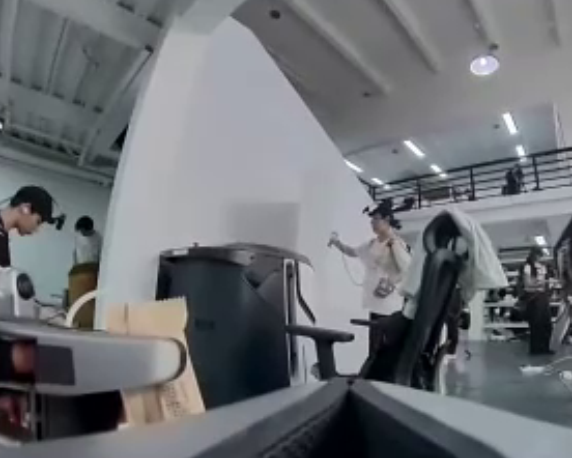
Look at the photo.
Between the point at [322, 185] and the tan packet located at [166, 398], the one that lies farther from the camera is the point at [322, 185].
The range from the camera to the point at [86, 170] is 4.03 m.
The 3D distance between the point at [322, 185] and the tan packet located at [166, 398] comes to 2.47 m.
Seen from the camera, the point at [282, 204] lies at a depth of 3.15 m.
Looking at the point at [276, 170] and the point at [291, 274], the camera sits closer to the point at [291, 274].
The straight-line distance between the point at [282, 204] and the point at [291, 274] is 1.74 m.
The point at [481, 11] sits 4.01 m from the camera.
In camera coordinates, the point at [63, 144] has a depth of 3.84 m.
